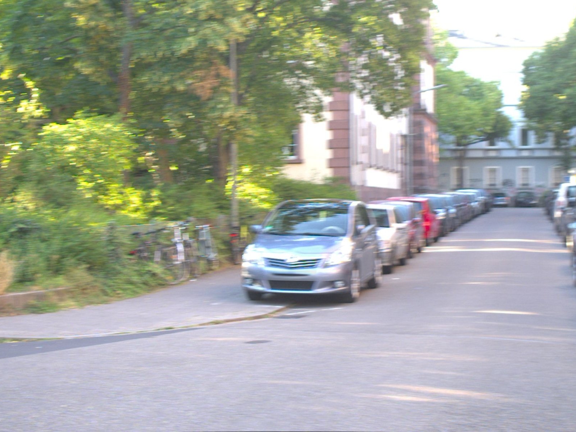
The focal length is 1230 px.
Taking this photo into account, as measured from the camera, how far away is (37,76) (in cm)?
2570

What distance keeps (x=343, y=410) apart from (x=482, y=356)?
12.7 feet

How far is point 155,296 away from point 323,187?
84.1 feet

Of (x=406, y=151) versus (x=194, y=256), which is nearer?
(x=194, y=256)

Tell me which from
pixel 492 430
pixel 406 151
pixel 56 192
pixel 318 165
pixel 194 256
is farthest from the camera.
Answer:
pixel 406 151

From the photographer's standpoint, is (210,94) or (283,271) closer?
(283,271)

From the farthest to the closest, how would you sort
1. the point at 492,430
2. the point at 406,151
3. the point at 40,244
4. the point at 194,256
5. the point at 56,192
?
the point at 406,151 > the point at 194,256 > the point at 56,192 > the point at 40,244 > the point at 492,430

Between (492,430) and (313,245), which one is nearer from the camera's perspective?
(492,430)

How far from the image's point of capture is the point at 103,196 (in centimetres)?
2308

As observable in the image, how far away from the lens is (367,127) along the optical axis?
1921 inches

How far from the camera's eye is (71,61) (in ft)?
87.2

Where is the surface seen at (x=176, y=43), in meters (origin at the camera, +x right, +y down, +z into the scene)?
(-2.56, -3.94, 28.31)

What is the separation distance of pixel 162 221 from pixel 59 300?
7197 millimetres

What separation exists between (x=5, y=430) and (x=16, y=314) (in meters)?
8.33

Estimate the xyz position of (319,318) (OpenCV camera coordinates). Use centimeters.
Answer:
(47, 149, 1819)

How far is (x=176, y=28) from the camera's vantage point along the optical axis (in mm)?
24125

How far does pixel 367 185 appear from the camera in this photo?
1915 inches

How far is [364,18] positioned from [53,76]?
7.19 m

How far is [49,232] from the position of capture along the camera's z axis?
62.9 ft

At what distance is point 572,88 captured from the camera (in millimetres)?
69987

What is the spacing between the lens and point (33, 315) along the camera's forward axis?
1698 centimetres

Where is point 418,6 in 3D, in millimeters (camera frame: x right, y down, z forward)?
(2987, -4750, 28149)

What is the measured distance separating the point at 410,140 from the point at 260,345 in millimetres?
59289
